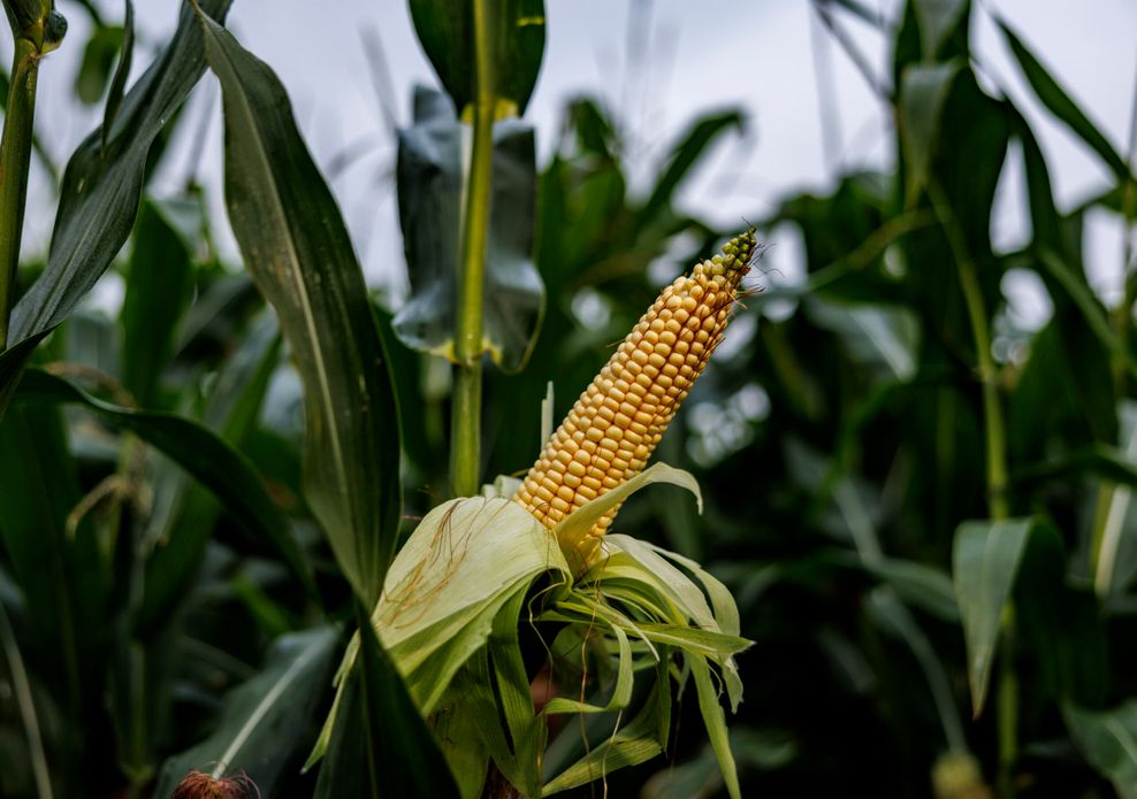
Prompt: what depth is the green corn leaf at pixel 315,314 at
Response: Close to 64.6cm.

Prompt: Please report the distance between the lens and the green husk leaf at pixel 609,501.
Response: 66.0cm from the camera.

